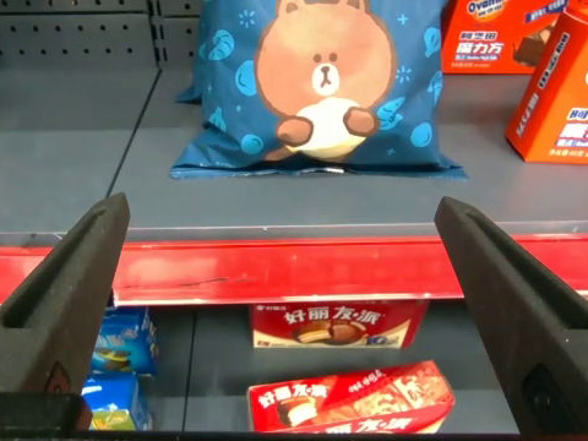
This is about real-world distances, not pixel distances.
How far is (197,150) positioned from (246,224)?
78mm

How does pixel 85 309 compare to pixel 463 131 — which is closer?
pixel 85 309

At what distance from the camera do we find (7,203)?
0.257m

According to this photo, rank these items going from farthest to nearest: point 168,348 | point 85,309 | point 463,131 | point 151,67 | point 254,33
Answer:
point 168,348, point 151,67, point 463,131, point 254,33, point 85,309

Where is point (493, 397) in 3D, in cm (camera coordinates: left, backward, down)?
(-29.0, -61.7, 26.0)

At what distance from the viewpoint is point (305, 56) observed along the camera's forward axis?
0.809ft

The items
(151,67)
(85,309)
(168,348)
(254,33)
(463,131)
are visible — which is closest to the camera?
(85,309)

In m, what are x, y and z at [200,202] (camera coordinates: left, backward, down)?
(0.064, -0.268, -0.012)

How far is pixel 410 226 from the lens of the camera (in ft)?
0.858

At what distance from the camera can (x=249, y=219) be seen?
0.256 meters

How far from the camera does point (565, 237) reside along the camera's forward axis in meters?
0.266

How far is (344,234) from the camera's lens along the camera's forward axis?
0.258 meters

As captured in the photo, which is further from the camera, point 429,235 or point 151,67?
point 151,67

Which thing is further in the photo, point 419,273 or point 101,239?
point 419,273

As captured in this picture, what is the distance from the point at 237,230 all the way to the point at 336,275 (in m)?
0.068

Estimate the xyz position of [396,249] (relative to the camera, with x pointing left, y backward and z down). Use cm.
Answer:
(-6.2, -25.5, 1.8)

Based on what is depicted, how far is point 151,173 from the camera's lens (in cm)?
29.1

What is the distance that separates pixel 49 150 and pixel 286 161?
0.645ft

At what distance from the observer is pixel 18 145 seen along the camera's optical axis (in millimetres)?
315

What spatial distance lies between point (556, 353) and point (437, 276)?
190mm

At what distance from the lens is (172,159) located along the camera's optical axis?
0.307m

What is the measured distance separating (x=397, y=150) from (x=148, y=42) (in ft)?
1.112

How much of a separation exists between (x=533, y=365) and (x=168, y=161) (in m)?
0.275
